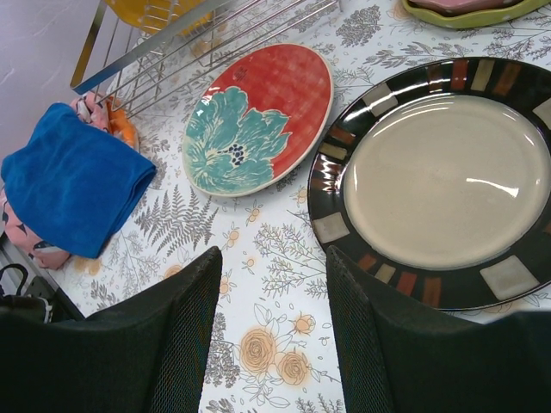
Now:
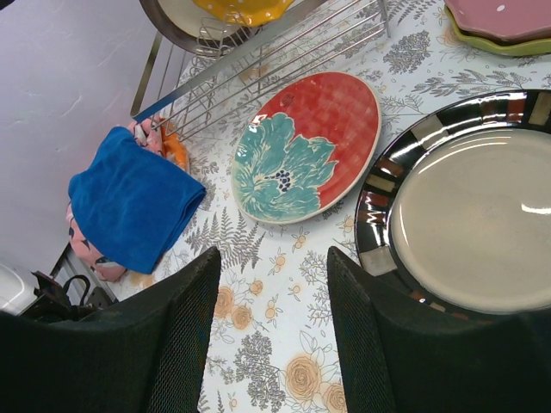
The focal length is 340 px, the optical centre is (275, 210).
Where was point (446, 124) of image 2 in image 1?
[394, 90]
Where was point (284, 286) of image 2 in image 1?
[238, 260]
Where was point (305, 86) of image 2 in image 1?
[258, 59]
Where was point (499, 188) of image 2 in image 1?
[445, 151]
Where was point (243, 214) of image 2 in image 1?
[195, 190]
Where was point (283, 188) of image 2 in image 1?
[236, 162]
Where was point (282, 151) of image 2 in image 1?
[235, 125]
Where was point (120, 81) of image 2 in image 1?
[60, 54]
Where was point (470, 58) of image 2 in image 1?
[418, 31]
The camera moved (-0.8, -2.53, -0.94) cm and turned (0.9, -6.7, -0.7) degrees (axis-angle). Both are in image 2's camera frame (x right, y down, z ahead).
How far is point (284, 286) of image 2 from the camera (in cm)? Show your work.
In image 1: (238, 260)
Lens distortion: small
Without the rotation = (238, 260) rotated by (-0.9, 6.7, 0.7) degrees = (277, 265)
Disparity in y = 265 - 286 = -21 px
Pixels from centre = 265 - 210 = 55 px
Depth = (focal length · move down - pixels from centre · move ahead) / disparity = (340 · (-2.53) - 55 · (-0.94)) / (-21) = (-860.2 - (-51.7)) / (-21) = -808.5 / (-21) = 38.5 cm
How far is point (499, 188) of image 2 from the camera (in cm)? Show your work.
In image 1: (445, 151)
Lens distortion: small
Without the rotation = (445, 151) rotated by (-0.9, 6.7, 0.7) degrees = (498, 155)
Disparity in y = 155 - 188 = -33 px
Pixels from centre = 155 - 210 = -55 px
Depth = (focal length · move down - pixels from centre · move ahead) / disparity = (340 · (-2.53) - (-55) · (-0.94)) / (-33) = (-860.2 - 51.7) / (-33) = -911.9 / (-33) = 27.6 cm
